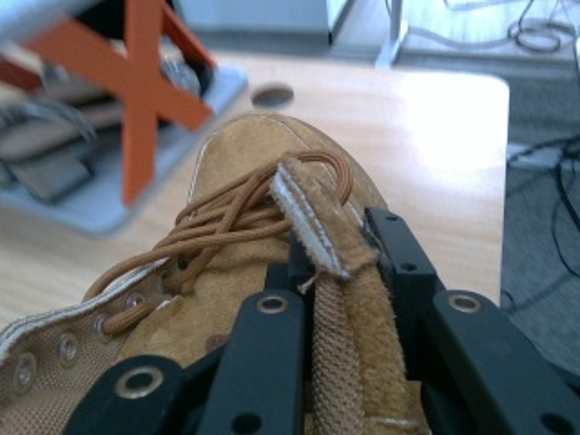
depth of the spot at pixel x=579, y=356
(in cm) ~84.2cm
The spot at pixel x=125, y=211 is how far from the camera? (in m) ~0.348m
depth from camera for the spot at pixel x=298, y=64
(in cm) ~49.5cm
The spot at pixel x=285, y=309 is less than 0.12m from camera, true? yes
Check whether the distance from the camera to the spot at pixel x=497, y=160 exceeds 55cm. no
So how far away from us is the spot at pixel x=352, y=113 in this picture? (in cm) ~41.5cm
